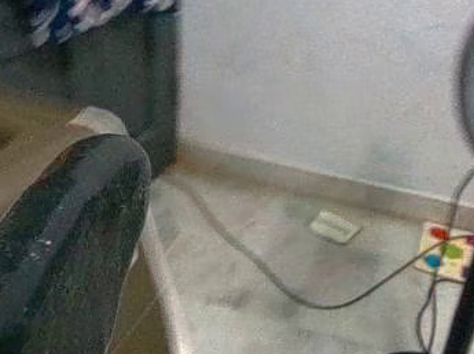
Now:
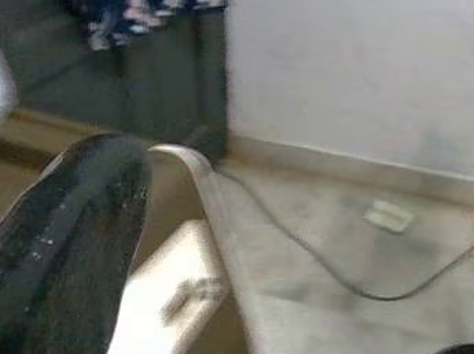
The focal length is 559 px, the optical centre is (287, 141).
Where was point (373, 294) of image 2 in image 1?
[313, 302]
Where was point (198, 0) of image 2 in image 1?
[147, 3]
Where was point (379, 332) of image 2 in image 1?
[318, 340]
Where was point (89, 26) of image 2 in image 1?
[32, 21]
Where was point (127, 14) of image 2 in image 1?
[72, 11]
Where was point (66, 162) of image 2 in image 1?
on the gripper
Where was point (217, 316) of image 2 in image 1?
hidden
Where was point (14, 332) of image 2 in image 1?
on the gripper
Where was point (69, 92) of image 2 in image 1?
[8, 86]
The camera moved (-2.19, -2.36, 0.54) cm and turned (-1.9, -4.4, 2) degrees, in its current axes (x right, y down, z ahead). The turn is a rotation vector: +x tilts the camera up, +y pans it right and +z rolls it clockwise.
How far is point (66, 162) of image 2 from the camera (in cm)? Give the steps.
In image 1: it moves with the camera, so can't triangulate
Estimated depth ~ 8.1 cm
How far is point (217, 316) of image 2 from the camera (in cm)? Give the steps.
In image 1: hidden, so can't triangulate
Estimated depth ~ 31.9 cm
